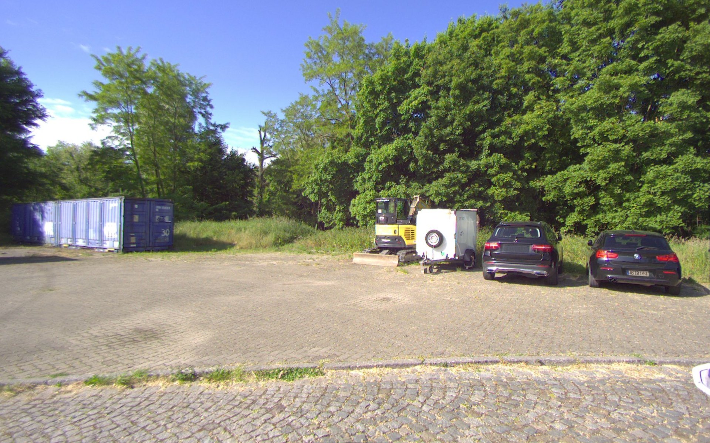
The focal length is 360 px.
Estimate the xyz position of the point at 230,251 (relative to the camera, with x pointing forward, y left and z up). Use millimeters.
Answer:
(16848, 5862, -1201)

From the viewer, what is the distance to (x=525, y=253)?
30.3ft

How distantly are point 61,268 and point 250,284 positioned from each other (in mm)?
6153

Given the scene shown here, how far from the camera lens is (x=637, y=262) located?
26.9 ft

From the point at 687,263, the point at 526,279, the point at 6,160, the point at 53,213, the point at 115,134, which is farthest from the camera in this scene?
the point at 115,134

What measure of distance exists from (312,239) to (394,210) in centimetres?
704

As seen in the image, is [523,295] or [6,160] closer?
[523,295]

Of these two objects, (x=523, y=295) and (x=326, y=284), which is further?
(x=326, y=284)

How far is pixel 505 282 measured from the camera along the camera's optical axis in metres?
9.20

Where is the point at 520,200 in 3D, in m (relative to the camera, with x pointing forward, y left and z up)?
(26.65, -11.92, 1.66)

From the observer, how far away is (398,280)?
9580 mm

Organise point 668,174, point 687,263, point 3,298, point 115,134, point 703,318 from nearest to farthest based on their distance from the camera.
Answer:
point 703,318 → point 3,298 → point 687,263 → point 668,174 → point 115,134

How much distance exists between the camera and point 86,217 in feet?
61.4

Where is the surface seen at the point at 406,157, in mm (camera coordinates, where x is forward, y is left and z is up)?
(28215, -3823, 4969)

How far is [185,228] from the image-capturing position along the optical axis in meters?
22.5

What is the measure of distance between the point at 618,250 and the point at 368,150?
62.6 ft

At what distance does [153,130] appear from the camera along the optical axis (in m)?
31.4

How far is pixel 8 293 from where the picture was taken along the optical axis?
290 inches

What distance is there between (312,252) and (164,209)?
332 inches

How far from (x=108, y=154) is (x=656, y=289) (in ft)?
118

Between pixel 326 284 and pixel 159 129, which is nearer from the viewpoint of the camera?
pixel 326 284

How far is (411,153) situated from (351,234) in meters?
11.1

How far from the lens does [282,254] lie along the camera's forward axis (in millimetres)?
15489
